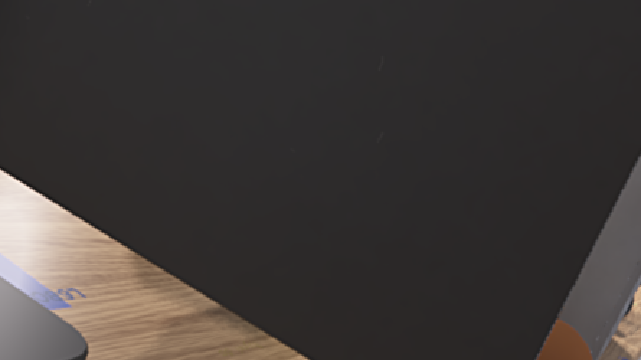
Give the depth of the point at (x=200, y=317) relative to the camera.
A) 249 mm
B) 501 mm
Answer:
B) 501 mm
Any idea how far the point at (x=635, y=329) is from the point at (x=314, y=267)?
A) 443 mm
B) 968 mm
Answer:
B) 968 mm
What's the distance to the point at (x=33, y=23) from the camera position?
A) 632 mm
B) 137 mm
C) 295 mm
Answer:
C) 295 mm
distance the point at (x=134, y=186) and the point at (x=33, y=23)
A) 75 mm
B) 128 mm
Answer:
A) 75 mm
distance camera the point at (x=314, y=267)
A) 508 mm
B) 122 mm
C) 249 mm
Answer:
C) 249 mm
